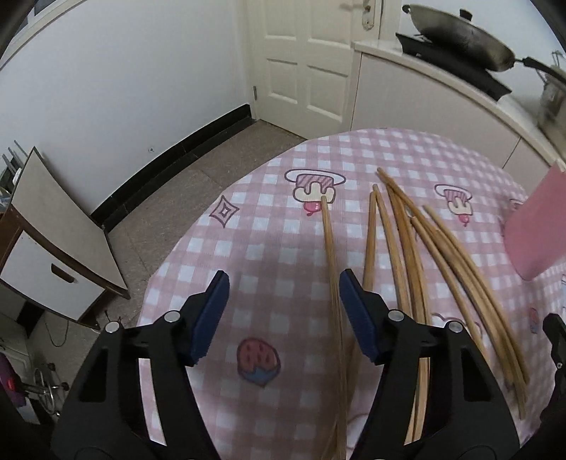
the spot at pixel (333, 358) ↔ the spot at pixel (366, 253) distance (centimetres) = 8
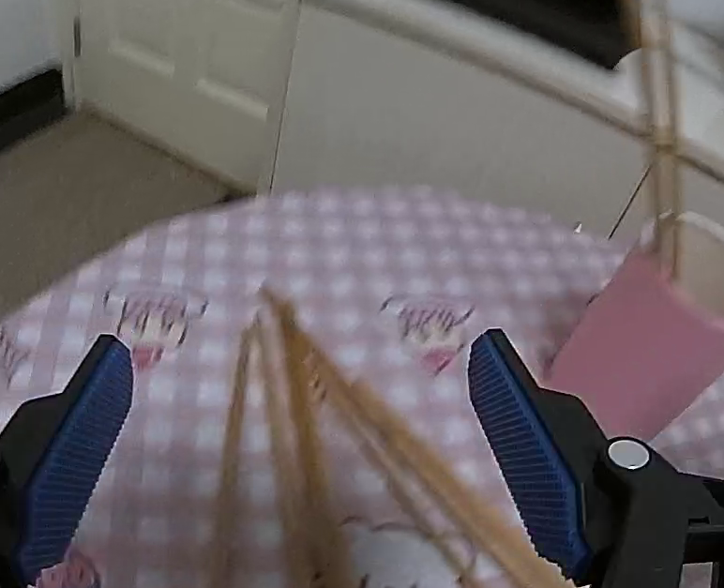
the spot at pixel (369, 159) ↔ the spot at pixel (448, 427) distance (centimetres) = 38
